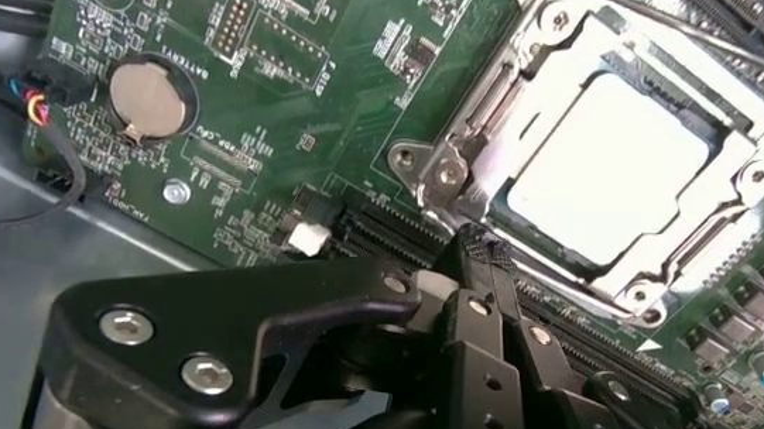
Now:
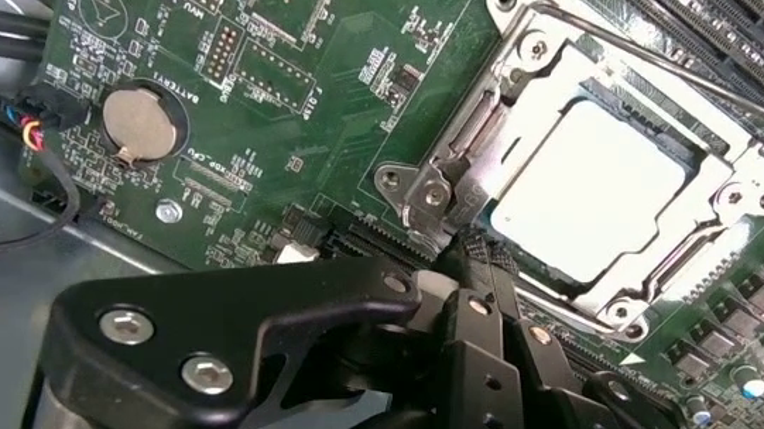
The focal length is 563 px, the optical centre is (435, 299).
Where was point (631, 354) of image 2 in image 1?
[649, 340]
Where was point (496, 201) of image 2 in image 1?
[513, 179]
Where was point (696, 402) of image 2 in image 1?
[714, 390]
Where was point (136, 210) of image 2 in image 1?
[143, 191]
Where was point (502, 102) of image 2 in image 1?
[521, 76]
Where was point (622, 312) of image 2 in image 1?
[640, 296]
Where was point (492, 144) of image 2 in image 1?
[510, 120]
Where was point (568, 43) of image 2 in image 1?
[590, 14]
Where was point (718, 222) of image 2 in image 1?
[740, 202]
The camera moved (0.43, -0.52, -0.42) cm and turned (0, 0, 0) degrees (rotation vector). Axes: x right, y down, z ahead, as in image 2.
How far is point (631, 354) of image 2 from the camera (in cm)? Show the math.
Match in image 1: (649, 340)
Lens distortion: small
With the camera's turn undone = (649, 340) rotated by (0, 0, 0) degrees = (649, 340)
Disparity in x = 649 - 631 = 18 px
Pixels from centre = 649 - 435 = 214 px
Depth = (focal length * move right - pixels from centre * move ahead) / disparity = (563 * 0.43 - 214 * (-0.42)) / 18 = (242.09 - (-89.88)) / 18 = 331.97 / 18 = 18.4 cm
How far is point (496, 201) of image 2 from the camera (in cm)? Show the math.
Match in image 1: (513, 179)
Lens distortion: small
With the camera's turn undone = (513, 179) rotated by (0, 0, 0) degrees = (513, 179)
Disparity in y = 179 - 201 = -22 px
Pixels from centre = 179 - 299 = -120 px
Depth = (focal length * move down - pixels from centre * move ahead) / disparity = (563 * (-0.52) - (-120) * (-0.42)) / (-22) = (-292.76 - 50.4) / (-22) = -343.16 / (-22) = 15.6 cm
